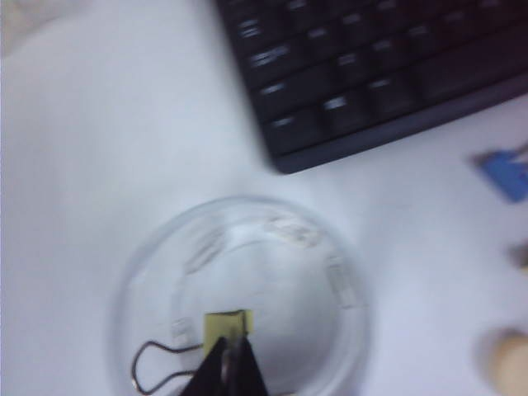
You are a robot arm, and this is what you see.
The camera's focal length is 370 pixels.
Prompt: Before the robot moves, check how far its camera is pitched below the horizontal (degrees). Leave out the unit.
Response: 76

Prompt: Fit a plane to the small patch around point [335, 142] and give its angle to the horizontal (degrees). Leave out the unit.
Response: 32

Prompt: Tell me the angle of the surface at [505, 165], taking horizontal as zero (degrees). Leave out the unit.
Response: 16

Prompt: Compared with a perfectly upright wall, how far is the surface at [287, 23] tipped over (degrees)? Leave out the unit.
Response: 83

